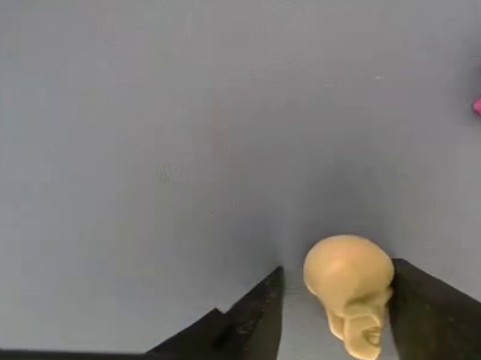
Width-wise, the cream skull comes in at 2.0 centimeters.
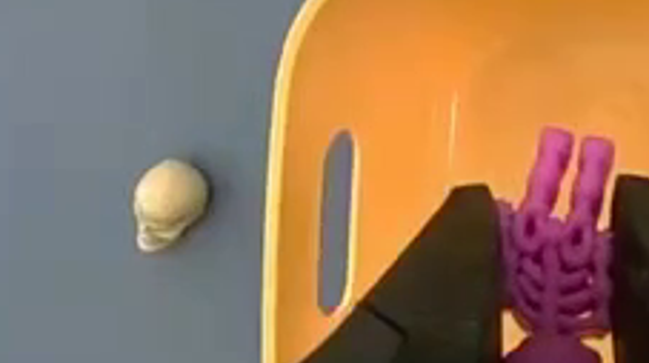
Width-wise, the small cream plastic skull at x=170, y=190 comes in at 1.6 centimeters.
